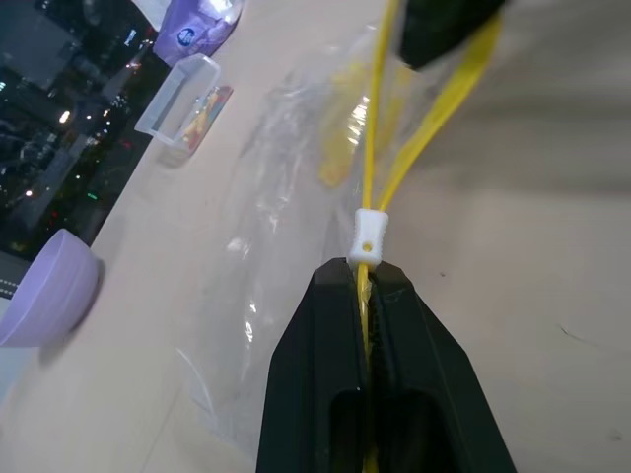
In this image, pixel 154,398 is behind the white slider at 365,237 by roughly 0.135 metres.
Pixel 611,296 appears at a camera distance of 0.101 metres.
When pixel 277,205 and pixel 627,174 are compared by distance to the camera, the closer is pixel 627,174.
From the viewpoint of this photo, pixel 381,326 is 0.069 metres away.
The depth of pixel 577,297 is 0.106 metres.
In this image, the depth of pixel 325,168 is roughly 0.199 metres.
